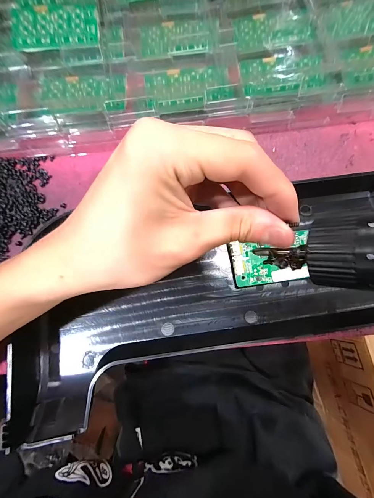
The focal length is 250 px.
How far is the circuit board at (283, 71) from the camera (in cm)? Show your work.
Edge pixels: (243, 89), (327, 75)
Actual span ≈ 9.7 cm
Span in pixels = √((327 − 243)² + (89 − 75)²) = 85 px
Distance from the camera = focal length × actual span / span in pixels = 250 × 9.7 / 85 = 28.5 cm
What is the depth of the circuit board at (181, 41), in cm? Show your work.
Edge pixels: (139, 41), (211, 34)
Actual span ≈ 8.6 cm
Span in pixels = √((211 − 139)² + (41 − 34)²) = 72 px
Distance from the camera = focal length × actual span / span in pixels = 250 × 8.6 / 72 = 29.9 cm
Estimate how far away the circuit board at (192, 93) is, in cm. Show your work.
Edge pixels: (145, 92), (230, 84)
Actual span ≈ 9.6 cm
Span in pixels = √((230 − 145)² + (92 − 84)²) = 85 px
Distance from the camera = focal length × actual span / span in pixels = 250 × 9.6 / 85 = 28.2 cm
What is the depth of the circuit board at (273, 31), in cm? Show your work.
Edge pixels: (234, 36), (310, 23)
Actual span ≈ 9.3 cm
Span in pixels = √((310 − 234)² + (36 − 23)²) = 77 px
Distance from the camera = focal length × actual span / span in pixels = 250 × 9.3 / 77 = 30.2 cm
